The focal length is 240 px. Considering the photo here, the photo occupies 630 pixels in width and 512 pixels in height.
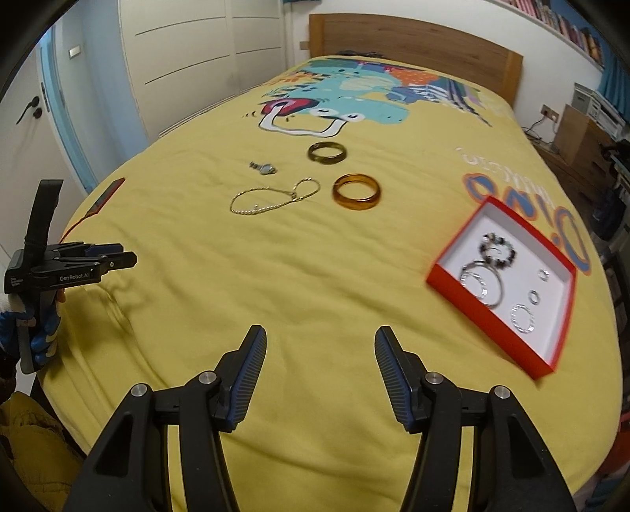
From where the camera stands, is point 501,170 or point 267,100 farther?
point 267,100

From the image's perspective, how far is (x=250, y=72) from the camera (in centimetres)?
124.1

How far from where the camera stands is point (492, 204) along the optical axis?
0.316 m

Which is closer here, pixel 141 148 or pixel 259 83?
pixel 141 148

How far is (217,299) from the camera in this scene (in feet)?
0.869

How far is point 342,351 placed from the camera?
22.1 cm

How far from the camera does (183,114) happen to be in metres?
0.974

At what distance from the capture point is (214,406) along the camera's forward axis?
0.064 meters

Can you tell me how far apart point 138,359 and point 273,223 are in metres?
0.258

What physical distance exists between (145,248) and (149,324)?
0.148 metres

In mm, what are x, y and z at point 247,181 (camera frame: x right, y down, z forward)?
(-130, -154, 398)

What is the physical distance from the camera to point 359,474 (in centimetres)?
14.7

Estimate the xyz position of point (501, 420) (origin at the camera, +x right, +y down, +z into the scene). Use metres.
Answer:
(0.056, 0.047, 0.048)

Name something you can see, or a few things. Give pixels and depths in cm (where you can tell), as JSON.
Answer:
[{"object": "thin chain", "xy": [256, 209]}, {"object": "wooden headboard", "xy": [414, 39]}, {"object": "beaded bracelet", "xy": [508, 252]}, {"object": "red box", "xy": [488, 318], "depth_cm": 21.1}, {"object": "amber bangle", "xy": [356, 204]}, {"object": "dark olive bangle", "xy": [327, 158]}]

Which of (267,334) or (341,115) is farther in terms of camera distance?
(341,115)

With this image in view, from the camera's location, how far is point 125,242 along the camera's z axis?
0.335 meters

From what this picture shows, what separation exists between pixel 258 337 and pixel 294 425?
129mm

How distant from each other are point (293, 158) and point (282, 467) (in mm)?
471
